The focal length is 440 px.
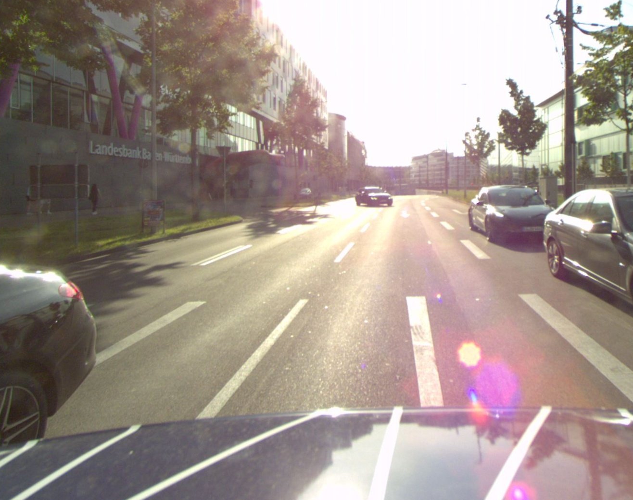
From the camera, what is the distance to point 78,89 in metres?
31.1

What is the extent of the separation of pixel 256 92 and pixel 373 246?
1271 centimetres

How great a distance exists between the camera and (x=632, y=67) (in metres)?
9.59

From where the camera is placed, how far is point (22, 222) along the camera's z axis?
2232 centimetres

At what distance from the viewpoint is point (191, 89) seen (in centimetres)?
1839

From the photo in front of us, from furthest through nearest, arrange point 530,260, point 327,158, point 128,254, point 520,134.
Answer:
1. point 327,158
2. point 520,134
3. point 128,254
4. point 530,260

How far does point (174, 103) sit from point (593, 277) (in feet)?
69.0

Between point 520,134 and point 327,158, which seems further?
point 327,158

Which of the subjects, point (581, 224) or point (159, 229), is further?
point (159, 229)

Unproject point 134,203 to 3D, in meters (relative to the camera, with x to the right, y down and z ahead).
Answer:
(-12.96, -3.69, 35.40)

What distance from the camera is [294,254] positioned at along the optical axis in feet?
37.3

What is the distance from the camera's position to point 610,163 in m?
59.1

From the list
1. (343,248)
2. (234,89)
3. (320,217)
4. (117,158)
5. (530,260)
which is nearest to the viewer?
(530,260)

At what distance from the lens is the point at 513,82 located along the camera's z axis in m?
19.3

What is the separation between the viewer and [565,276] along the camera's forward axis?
6122 mm

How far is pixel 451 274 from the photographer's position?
791 cm

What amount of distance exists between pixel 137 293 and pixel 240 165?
4656 cm

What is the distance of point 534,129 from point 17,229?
21.4 meters

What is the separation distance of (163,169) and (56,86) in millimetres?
10668

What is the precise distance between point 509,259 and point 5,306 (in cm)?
836

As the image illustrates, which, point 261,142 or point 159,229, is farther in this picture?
point 261,142

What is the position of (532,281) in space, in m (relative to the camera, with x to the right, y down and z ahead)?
(3.63, 0.56, 6.90)

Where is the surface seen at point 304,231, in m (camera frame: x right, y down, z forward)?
(-0.28, -0.74, 16.96)
